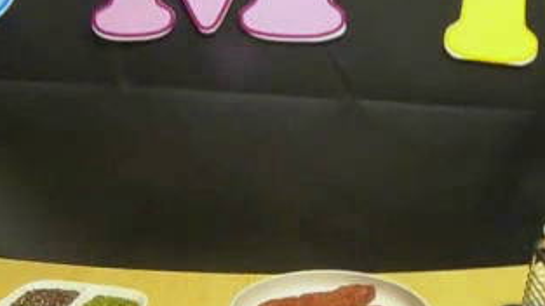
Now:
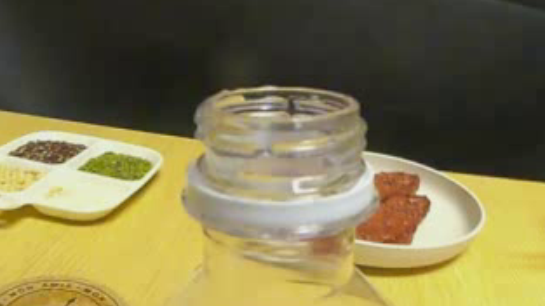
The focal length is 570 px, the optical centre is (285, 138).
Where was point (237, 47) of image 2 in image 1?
[196, 183]
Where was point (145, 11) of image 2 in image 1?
[110, 153]
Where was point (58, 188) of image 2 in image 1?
out of view
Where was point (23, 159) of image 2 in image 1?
out of view
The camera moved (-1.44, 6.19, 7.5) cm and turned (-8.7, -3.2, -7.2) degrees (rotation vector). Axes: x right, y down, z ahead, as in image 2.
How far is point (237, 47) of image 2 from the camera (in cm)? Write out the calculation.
Same point in image 1: (196, 183)
Lens distortion: too large to triangulate
Estimated depth ≈ 68.7 cm
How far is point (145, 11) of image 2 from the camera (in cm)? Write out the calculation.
Same point in image 1: (110, 153)
Lens distortion: too large to triangulate
Estimated depth ≈ 67.0 cm
